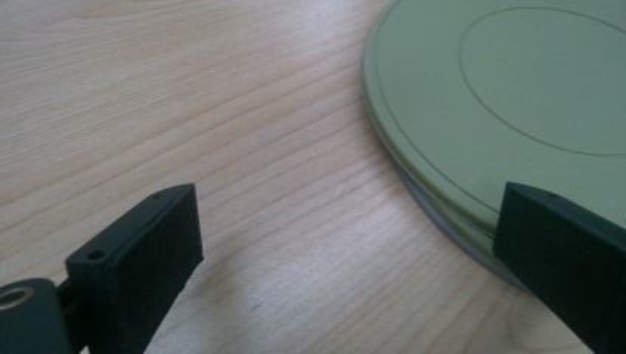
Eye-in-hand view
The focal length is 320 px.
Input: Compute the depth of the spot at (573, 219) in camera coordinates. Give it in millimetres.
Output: About 67 mm
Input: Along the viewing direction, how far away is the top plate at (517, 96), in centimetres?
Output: About 11.9 cm
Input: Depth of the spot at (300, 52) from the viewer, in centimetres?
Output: About 16.0 cm
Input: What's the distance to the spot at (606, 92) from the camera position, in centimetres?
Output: About 12.2 cm
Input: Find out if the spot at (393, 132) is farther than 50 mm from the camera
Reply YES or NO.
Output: YES
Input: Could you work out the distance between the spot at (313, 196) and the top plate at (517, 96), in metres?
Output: About 0.085 m
